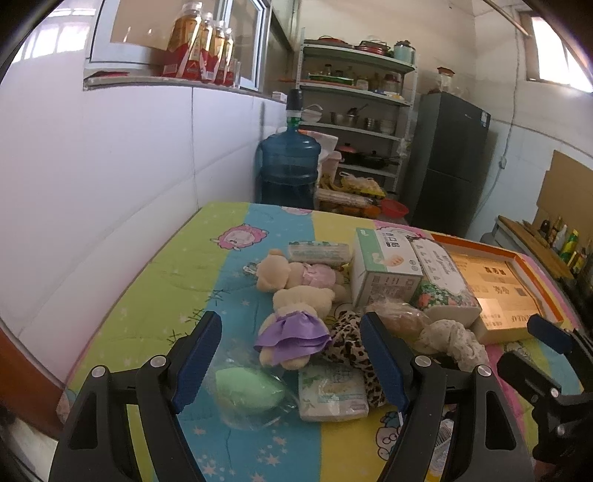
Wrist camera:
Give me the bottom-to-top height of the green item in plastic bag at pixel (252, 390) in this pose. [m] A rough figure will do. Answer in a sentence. In this pose, the height of the green item in plastic bag at pixel (252, 390) is 0.04 m.
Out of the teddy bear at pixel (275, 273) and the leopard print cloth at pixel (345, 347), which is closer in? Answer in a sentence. The nearer to the camera, of the teddy bear at pixel (275, 273) and the leopard print cloth at pixel (345, 347), is the leopard print cloth.
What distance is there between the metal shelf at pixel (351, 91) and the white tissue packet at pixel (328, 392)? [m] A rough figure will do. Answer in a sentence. Measured point to point, the metal shelf at pixel (351, 91) and the white tissue packet at pixel (328, 392) are 2.03 m apart.
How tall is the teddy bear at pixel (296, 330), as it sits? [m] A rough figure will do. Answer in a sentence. As it sits, the teddy bear at pixel (296, 330) is 0.05 m tall.
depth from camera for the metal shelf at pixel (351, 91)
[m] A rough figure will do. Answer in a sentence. The metal shelf at pixel (351, 91) is at a depth of 1.50 m.
